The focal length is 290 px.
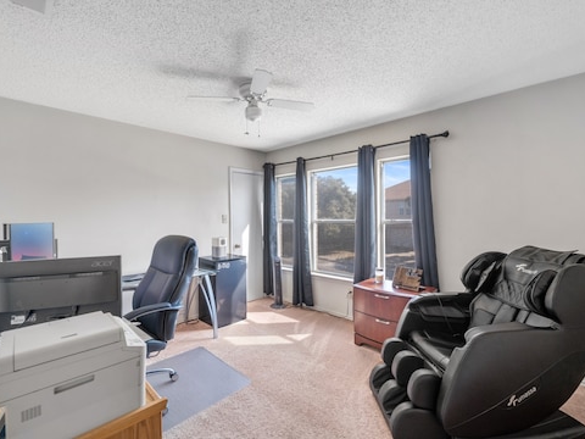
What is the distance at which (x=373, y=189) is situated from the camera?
3.48 metres

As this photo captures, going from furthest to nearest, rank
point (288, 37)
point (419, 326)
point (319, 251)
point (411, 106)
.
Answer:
point (319, 251) → point (411, 106) → point (419, 326) → point (288, 37)

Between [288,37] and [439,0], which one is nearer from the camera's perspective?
[439,0]

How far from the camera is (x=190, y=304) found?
368 centimetres

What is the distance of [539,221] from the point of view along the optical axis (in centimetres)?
246

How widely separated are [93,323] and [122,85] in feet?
6.75

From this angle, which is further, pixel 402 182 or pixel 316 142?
pixel 316 142

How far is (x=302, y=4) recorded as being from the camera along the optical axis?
149 cm

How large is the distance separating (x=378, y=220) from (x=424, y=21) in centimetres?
223

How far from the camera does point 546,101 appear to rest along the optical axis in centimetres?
241

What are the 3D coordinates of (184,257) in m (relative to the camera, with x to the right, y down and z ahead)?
(-0.81, 0.29, 2.17)

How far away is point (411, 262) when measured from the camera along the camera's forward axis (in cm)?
326

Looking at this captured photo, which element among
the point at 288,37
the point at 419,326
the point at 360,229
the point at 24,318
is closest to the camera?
the point at 24,318

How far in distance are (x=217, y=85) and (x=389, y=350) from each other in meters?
2.42

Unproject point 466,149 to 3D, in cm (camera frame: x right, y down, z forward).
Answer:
(164, -66, 283)

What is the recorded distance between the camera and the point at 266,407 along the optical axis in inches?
80.8

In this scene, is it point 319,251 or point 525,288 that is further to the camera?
point 319,251

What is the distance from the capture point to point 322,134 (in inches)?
151

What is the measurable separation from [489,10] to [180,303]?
102 inches

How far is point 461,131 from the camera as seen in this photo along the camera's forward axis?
2.85 metres

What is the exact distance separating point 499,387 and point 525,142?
6.66 feet

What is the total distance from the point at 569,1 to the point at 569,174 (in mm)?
1343

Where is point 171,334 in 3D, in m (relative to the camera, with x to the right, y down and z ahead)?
(-0.90, 0.85, 2.15)
